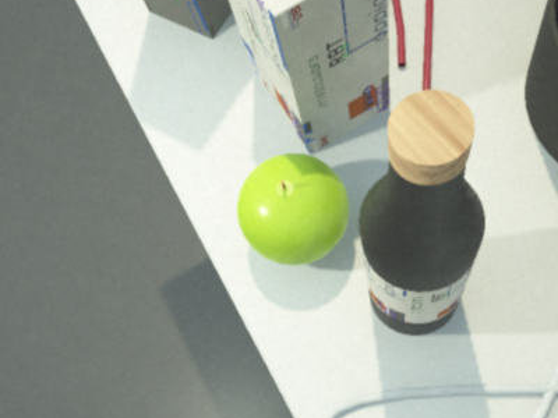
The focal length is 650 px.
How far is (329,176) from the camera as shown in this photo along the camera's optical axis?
0.42m

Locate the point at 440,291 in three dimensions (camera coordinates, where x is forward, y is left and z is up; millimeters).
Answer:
(329, -82, -42)

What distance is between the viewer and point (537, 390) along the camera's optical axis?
0.40 metres

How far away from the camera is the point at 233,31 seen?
1.800 feet

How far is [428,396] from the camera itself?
41.1cm

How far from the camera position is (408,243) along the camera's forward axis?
0.941ft

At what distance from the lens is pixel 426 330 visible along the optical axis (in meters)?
0.42

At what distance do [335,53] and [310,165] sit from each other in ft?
0.23

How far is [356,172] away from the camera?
48.2cm

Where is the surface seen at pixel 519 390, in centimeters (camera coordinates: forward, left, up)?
(40.1, -15.0, -11.3)

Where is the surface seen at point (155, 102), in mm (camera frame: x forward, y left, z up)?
(535, 101, 88)

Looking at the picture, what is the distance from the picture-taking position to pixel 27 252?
3.939 ft

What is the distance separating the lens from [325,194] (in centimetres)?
41.1
